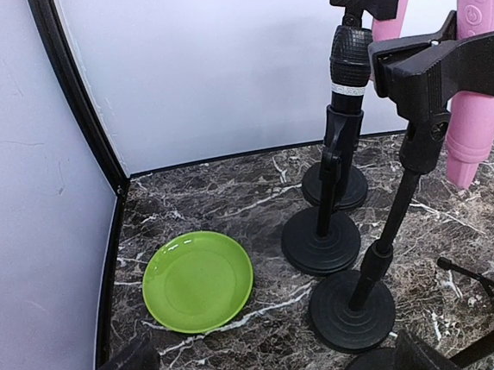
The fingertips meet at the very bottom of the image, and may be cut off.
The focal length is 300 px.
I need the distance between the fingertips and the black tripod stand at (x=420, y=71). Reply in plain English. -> Roughly 4.6 inches.
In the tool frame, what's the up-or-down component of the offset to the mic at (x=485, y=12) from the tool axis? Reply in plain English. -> The mic at (x=485, y=12) is 5.0 inches up.
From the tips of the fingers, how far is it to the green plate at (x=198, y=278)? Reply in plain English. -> The gap is 12.1 inches.
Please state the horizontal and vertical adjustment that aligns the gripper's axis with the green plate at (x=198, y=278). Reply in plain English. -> Go 3.8 inches left and 6.4 inches down.
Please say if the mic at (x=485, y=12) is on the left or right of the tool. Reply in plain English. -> Hmm, right.
